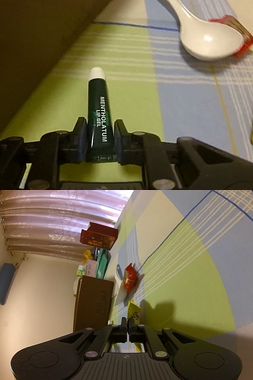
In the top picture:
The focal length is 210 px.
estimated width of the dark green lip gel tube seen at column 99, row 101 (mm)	16
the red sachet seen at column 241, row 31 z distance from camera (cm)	21.3
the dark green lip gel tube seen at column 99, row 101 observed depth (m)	0.160
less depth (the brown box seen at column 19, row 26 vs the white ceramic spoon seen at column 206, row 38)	brown box
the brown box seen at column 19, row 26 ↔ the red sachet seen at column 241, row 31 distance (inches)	9.3
